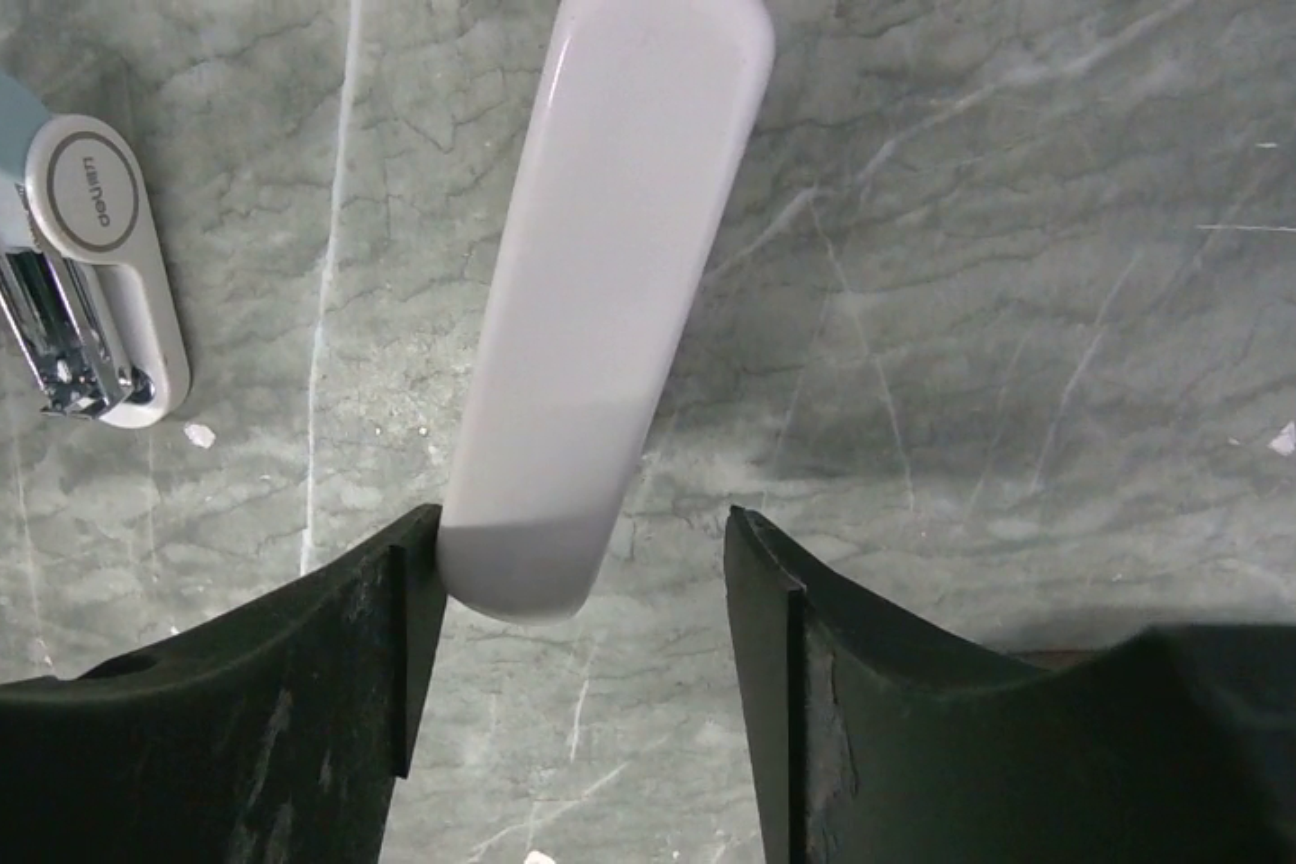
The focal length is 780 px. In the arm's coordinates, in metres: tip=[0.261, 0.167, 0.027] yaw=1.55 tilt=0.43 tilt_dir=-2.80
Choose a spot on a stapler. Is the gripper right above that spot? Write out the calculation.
Stapler: at (22, 193)
Spot straight below the gripper: (587, 526)
Gap right in the picture ~ -0.096 m
Gap up in the picture ~ 0.061 m
Picture right, in the arm's axes = (cos(yaw), sin(yaw)) = (cos(1.55), sin(1.55)) = (0.021, 1.000)
Picture up, in the arm's axes = (-sin(yaw), cos(yaw)) = (-1.000, 0.021)
Move = gap right * picture right + gap up * picture up = -0.096 * (0.021, 1.000) + 0.061 * (-1.000, 0.021) = (-0.063, -0.095) m
Target = tip + move = (0.261, 0.167) + (-0.063, -0.095) = (0.198, 0.072) m
Length of the move = sqrt((-0.063)**2 + (-0.095)**2) = 0.114 m
Lined up (within 0.02 m)? 0.114 >= 0.02, so no
